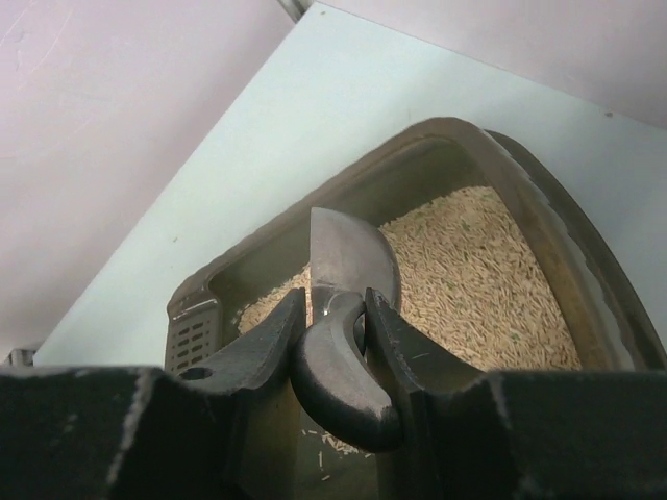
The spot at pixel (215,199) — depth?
21.2in
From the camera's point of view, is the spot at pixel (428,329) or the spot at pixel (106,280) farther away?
the spot at pixel (106,280)
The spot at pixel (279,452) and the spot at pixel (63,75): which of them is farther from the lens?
the spot at pixel (63,75)
